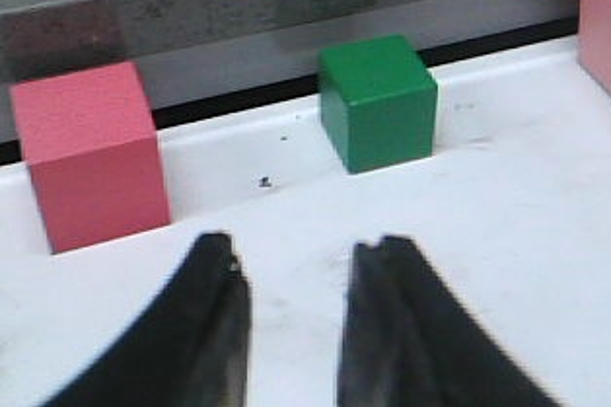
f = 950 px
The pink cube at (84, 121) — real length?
82 mm
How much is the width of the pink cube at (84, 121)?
57 mm
